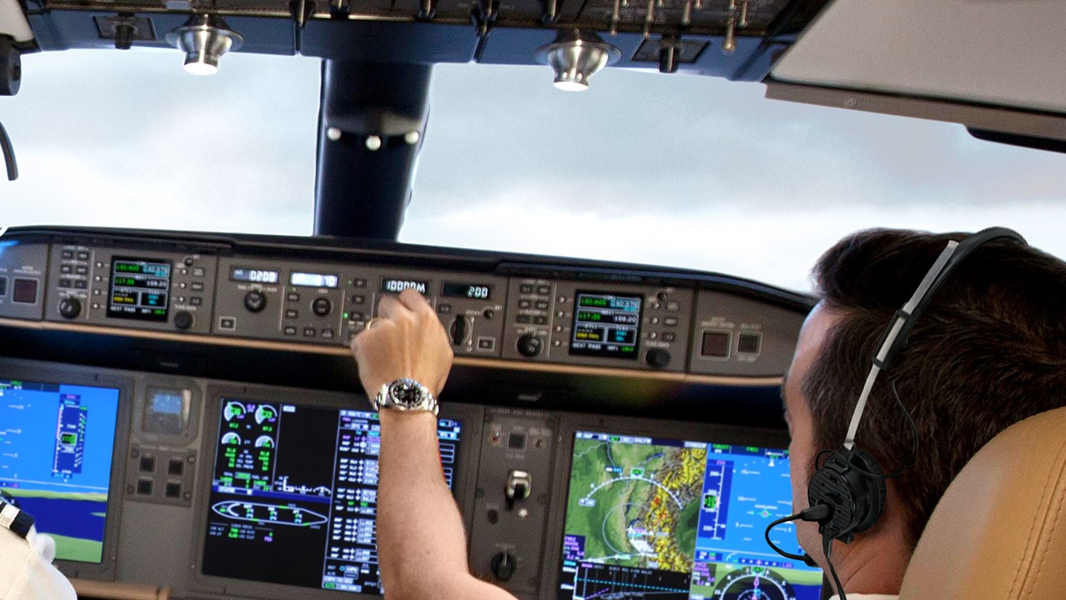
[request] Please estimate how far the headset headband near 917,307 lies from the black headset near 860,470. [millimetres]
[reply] 98 millimetres
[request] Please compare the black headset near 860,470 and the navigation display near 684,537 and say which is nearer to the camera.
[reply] The black headset
